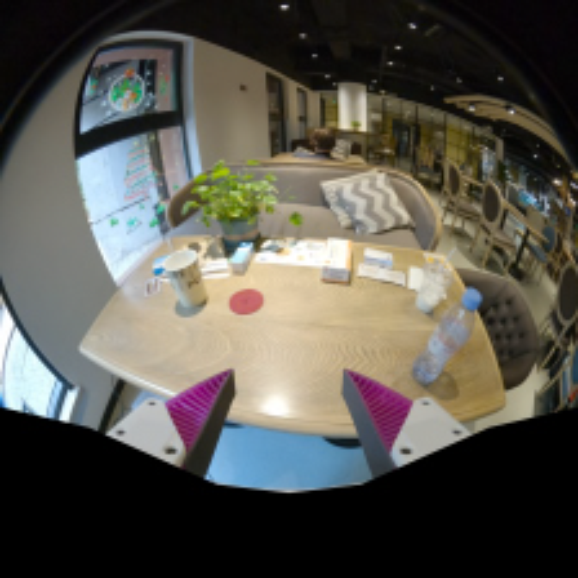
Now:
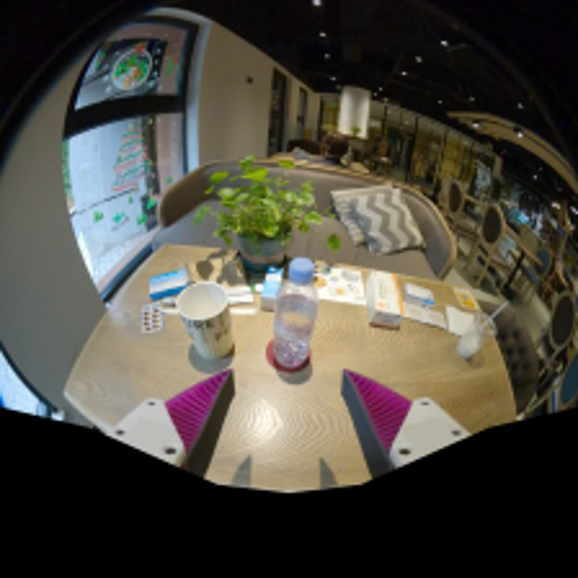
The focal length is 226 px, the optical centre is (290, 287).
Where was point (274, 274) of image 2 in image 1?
[245, 247]
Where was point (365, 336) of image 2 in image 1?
[315, 289]
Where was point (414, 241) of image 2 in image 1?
[401, 220]
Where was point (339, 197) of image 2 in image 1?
[327, 187]
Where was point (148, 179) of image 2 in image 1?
[157, 188]
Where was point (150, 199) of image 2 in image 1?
[160, 205]
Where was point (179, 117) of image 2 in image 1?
[178, 130]
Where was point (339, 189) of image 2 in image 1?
[327, 180]
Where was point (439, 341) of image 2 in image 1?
[394, 295]
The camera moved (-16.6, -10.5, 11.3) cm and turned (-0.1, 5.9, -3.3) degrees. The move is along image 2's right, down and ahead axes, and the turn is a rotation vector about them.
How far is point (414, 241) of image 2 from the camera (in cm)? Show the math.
In image 1: (401, 220)
Lens distortion: too large to triangulate
Depth by eye ≈ 120.6 cm
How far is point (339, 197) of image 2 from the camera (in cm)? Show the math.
In image 1: (327, 187)
Lens distortion: too large to triangulate
Depth by eye ≈ 133.3 cm
